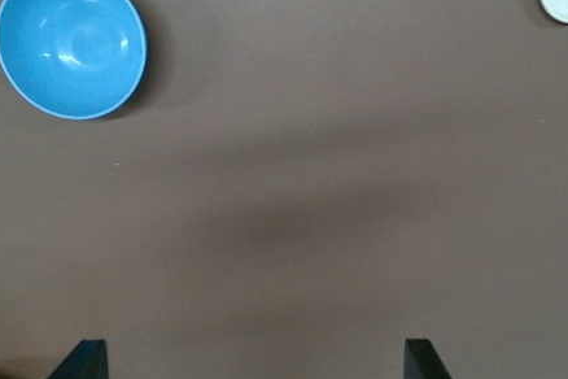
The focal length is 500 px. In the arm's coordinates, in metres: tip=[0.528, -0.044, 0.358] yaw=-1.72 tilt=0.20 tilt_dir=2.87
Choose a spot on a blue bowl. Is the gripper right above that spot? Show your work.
Blue bowl: pixel (73, 42)
Going straight down, the gripper lands at: (287, 122)
Offset right in the picture ~ -0.206 m
Offset up in the picture ~ 0.085 m
Picture right, in the arm's axes = (cos(yaw), sin(yaw)) = (cos(-1.72), sin(-1.72)) = (-0.149, -0.989)
Picture up, in the arm's axes = (-sin(yaw), cos(yaw)) = (0.989, -0.149)
Move = offset right * picture right + offset up * picture up = -0.206 * (-0.149, -0.989) + 0.085 * (0.989, -0.149) = (0.115, 0.191) m
Target = tip + move = (0.528, -0.044) + (0.115, 0.191) = (0.643, 0.147) m
Length of the move = sqrt(0.115**2 + 0.191**2) = 0.223 m
Lined up (within 0.02 m)? 0.223 >= 0.02, so no
